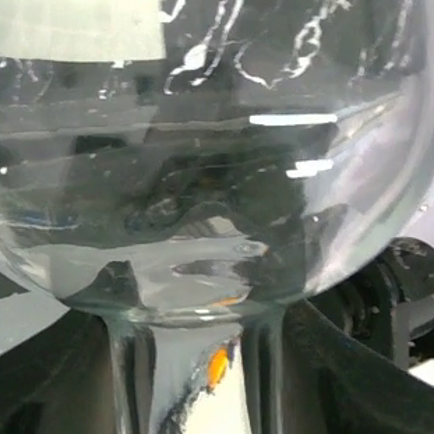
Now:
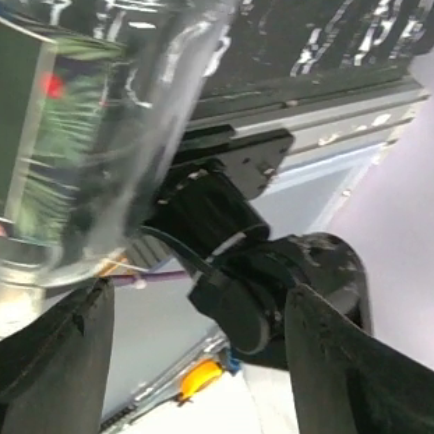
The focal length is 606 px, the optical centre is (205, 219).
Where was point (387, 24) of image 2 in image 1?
out of view
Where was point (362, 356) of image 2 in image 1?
on the gripper
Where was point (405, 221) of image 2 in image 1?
out of view
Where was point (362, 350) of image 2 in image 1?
on the gripper
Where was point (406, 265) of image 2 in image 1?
out of view
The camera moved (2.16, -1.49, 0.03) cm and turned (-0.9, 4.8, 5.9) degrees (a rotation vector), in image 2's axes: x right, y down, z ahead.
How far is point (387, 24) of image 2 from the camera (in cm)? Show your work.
Same point in image 1: out of view, so can't triangulate
Depth by eye: about 43.2 cm
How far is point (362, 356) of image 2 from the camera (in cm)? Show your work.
Same point in image 1: it moves with the camera, so can't triangulate
Depth by eye: about 9.3 cm
